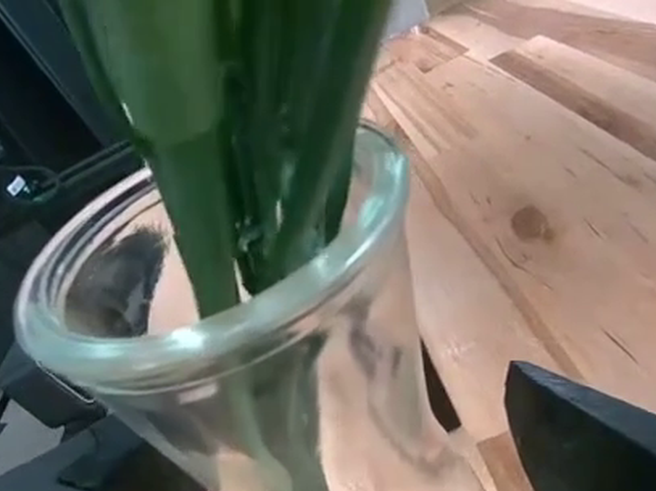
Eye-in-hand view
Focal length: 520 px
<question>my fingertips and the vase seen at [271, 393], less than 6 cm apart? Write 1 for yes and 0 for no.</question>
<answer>1</answer>
